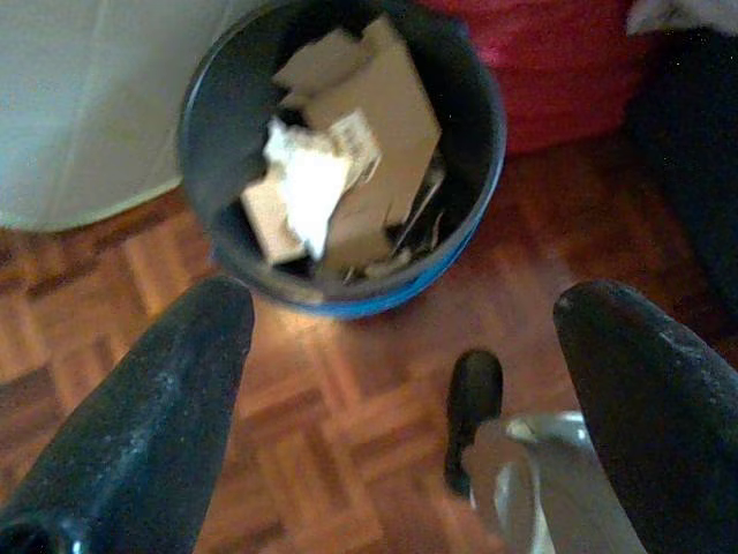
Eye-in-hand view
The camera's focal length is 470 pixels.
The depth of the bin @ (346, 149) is 528 millimeters.
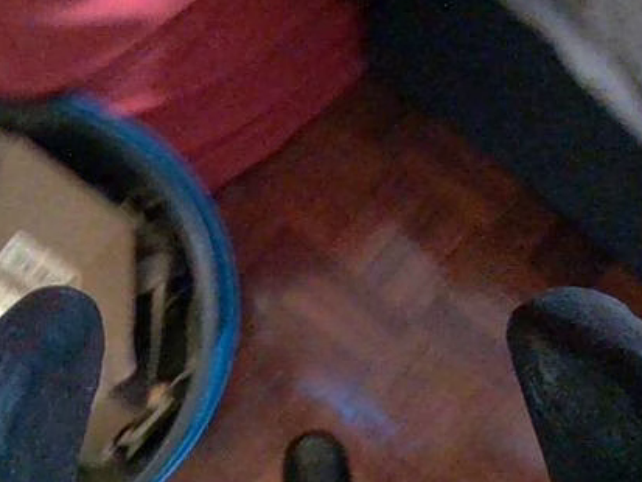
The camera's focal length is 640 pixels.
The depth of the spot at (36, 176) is 460 millimeters.
